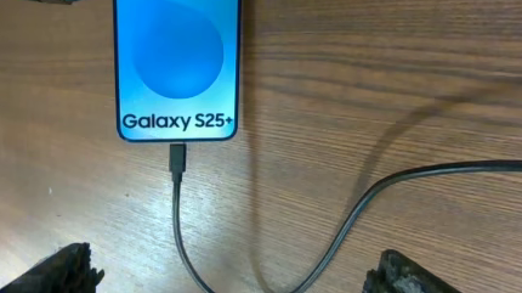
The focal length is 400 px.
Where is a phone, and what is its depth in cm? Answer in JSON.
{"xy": [176, 1], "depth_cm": 23.4}
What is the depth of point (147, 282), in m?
0.36
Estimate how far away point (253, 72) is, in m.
0.25
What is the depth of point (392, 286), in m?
0.09
